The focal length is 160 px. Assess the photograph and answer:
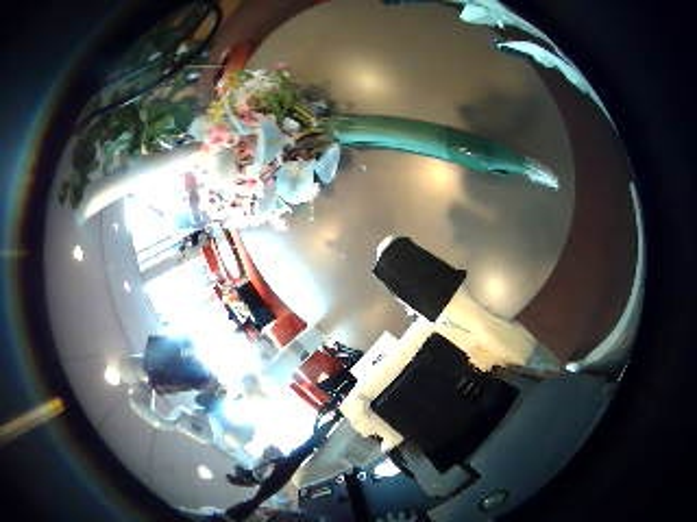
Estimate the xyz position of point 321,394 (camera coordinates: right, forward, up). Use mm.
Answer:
(-354, 2169, -2260)

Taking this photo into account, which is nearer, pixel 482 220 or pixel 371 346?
pixel 482 220

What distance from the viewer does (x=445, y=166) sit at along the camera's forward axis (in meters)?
0.155

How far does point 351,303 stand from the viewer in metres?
0.359

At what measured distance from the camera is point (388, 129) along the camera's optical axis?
5.25 inches

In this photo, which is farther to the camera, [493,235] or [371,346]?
[371,346]

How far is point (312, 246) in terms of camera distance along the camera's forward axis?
1.171 feet

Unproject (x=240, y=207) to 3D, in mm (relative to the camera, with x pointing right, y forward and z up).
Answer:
(-163, 229, 78)

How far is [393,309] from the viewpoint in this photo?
294 mm

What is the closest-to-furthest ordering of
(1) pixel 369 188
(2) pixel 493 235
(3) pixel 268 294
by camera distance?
(2) pixel 493 235 → (1) pixel 369 188 → (3) pixel 268 294

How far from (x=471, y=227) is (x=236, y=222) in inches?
13.74

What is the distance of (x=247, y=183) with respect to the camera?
0.188 m

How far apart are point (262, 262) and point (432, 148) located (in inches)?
23.69

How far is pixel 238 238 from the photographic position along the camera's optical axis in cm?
101.3

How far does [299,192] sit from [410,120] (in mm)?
159

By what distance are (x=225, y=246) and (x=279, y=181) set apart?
2.338 meters

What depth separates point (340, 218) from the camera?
11.01 inches

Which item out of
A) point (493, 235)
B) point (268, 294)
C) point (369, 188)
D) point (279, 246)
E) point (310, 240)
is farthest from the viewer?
point (268, 294)

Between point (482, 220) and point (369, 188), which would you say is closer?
point (482, 220)

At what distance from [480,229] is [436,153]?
0.339ft

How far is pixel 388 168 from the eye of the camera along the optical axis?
0.647 feet

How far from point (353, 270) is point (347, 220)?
9.8cm

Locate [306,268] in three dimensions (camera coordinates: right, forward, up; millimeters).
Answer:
(-93, 410, -30)
